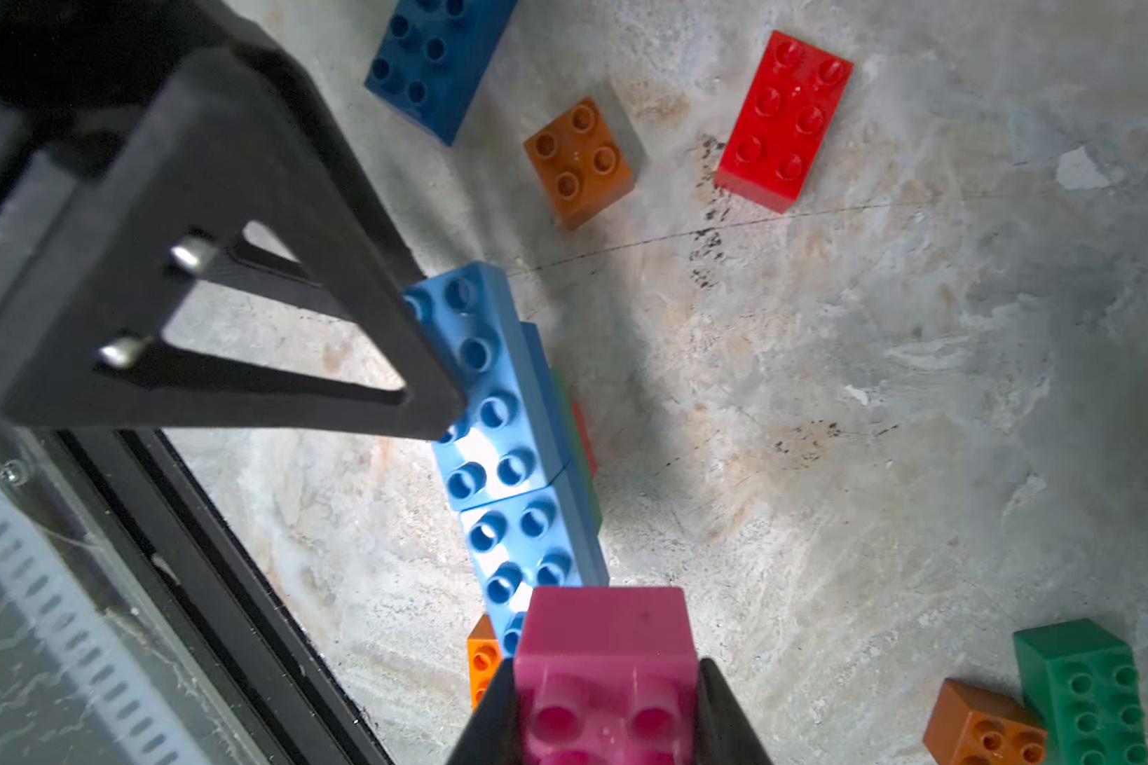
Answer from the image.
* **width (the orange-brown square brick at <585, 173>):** 3.1 cm
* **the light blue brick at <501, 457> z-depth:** 14.0 cm
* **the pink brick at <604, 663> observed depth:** 7.8 cm
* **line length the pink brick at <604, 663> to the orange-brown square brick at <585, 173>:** 16.4 cm
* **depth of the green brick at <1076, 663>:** 19.1 cm
